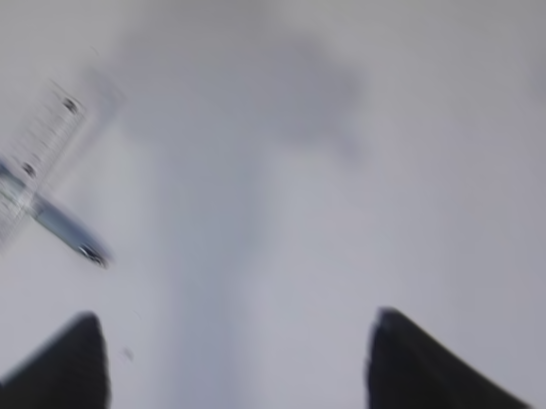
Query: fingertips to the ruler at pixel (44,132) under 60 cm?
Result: yes
